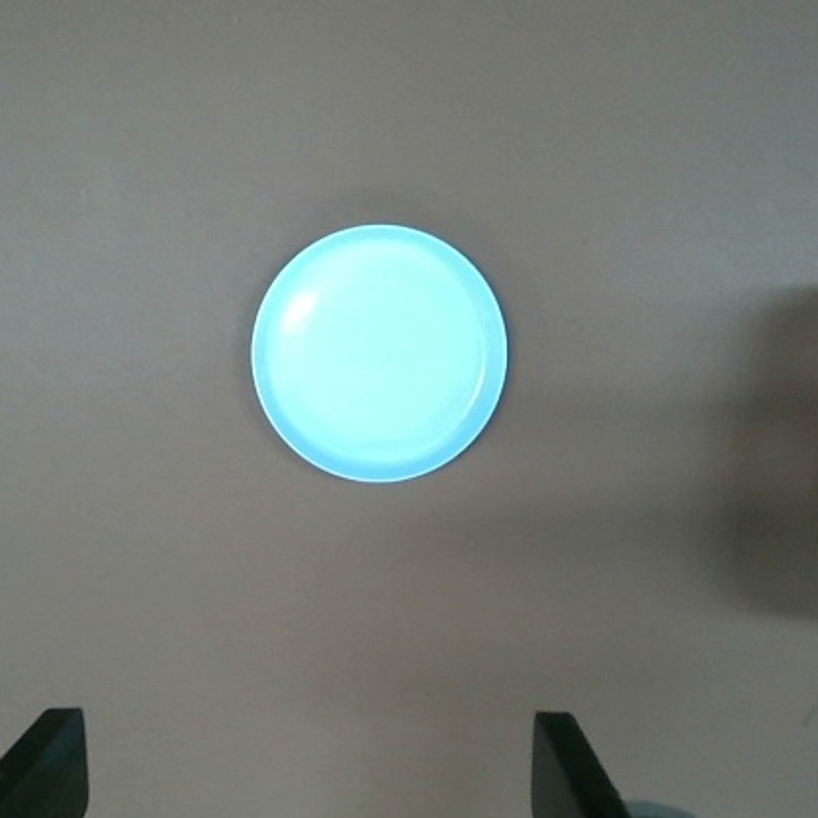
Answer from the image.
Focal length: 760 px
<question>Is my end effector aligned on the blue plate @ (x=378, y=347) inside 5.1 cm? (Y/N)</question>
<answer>N.</answer>
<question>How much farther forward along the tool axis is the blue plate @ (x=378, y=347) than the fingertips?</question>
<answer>41.0 cm.</answer>
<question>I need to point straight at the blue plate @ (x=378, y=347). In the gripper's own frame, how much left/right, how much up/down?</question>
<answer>2.6 cm to the right; 11.6 cm up.</answer>
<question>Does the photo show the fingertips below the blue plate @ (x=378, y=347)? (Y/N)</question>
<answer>Y.</answer>
